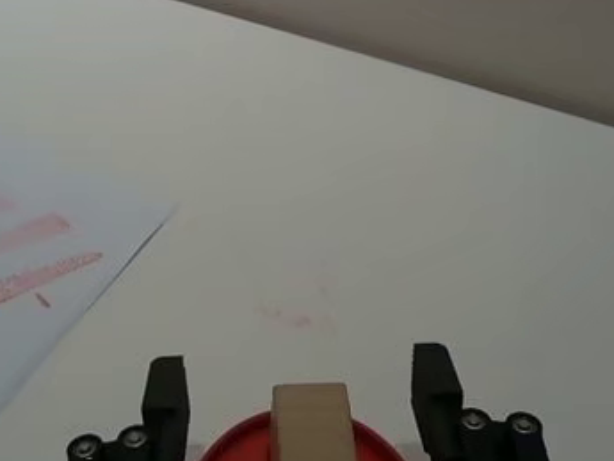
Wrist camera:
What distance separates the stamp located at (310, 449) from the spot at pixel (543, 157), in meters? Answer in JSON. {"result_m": 0.222}
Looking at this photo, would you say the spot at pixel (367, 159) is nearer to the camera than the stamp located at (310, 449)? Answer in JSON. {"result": false}
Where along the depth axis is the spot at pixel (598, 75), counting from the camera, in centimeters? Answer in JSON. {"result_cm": 36.4}
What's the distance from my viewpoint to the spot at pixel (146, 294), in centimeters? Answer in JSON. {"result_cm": 23.9}
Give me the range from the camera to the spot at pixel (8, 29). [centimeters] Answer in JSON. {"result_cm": 34.5}
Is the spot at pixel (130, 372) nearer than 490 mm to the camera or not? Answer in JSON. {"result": true}
